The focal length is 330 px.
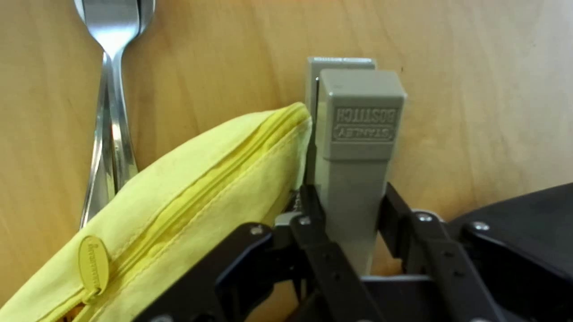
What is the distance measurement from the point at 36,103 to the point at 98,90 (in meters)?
0.033

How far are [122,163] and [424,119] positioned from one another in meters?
0.189

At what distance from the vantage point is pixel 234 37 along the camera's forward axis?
7.57 inches

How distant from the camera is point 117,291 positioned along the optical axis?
13.9cm

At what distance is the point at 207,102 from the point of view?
194mm

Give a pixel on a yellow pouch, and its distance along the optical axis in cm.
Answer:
(215, 179), 14.4 cm

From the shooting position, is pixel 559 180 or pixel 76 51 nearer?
pixel 76 51

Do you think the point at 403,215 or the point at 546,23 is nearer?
the point at 403,215

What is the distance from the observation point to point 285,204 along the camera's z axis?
0.164 m

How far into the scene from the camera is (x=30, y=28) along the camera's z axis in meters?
0.175

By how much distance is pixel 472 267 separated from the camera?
0.091 meters

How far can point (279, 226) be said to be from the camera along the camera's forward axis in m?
0.133

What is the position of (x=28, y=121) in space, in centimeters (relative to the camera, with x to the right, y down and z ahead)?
(-14.3, -2.3, 18.1)

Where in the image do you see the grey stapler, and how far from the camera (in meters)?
[358, 174], 0.138 meters

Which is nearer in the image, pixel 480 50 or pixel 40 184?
pixel 40 184

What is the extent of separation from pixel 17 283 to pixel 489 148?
312 millimetres

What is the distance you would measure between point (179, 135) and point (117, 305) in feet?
0.311

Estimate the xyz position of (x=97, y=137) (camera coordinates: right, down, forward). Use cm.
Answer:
(-10.5, -1.4, 18.2)

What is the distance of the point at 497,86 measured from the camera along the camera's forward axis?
0.740ft
